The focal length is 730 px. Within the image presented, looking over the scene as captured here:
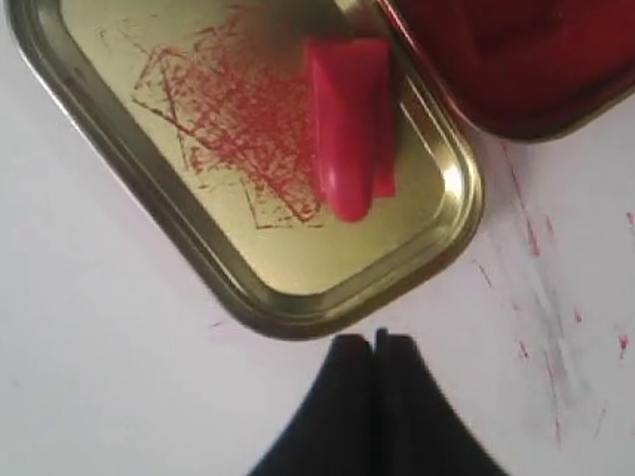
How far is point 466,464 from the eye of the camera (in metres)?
0.080

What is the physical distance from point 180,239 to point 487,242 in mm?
93

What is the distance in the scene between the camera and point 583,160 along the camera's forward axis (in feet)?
0.703

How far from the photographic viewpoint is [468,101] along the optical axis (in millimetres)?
187

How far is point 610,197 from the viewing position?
0.219 m

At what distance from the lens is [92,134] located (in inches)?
8.04

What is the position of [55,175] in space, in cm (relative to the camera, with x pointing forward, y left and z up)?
(21.5, 7.5, 1.8)

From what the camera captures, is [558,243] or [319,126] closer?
[319,126]

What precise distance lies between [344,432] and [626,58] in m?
0.151

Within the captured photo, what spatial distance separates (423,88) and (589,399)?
12.1cm

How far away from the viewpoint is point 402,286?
0.224 meters

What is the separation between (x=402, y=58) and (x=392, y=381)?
123 mm

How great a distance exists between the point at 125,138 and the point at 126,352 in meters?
0.068

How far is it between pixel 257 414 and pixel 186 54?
116 millimetres

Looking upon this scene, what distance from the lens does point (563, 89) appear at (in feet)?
0.640

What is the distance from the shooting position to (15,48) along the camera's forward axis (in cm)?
20.3

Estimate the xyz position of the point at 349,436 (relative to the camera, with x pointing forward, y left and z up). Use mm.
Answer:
(86, -4, -23)

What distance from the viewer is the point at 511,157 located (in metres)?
0.214

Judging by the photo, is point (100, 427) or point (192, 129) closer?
point (192, 129)

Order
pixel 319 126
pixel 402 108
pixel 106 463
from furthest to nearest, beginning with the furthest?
pixel 106 463 > pixel 402 108 > pixel 319 126

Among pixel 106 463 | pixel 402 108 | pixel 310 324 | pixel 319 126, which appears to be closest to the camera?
pixel 319 126

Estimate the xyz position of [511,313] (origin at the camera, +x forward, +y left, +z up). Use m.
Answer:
(0.231, -0.062, -0.024)
